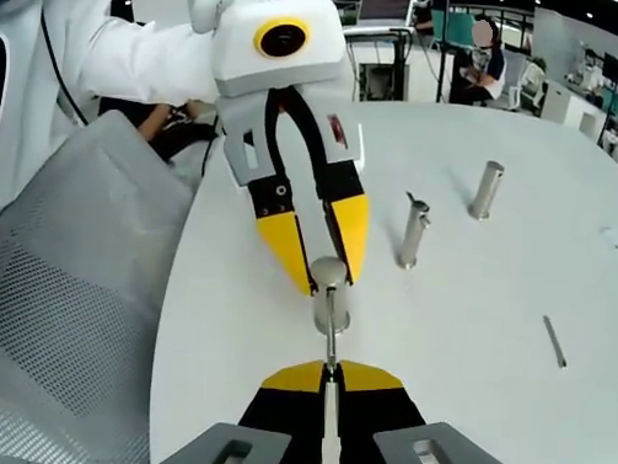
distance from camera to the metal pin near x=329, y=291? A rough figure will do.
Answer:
About 133 mm.
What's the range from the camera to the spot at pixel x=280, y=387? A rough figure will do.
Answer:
About 80 mm.
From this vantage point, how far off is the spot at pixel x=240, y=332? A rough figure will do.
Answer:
About 184 mm.
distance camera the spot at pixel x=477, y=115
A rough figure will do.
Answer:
About 472 mm.
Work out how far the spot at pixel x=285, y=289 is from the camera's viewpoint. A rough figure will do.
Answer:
About 208 mm.
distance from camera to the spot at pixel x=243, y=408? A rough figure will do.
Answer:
About 142 mm.
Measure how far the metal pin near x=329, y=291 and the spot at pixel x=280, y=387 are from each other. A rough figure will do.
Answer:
About 62 mm.
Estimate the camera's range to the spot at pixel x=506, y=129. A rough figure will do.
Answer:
About 420 mm.
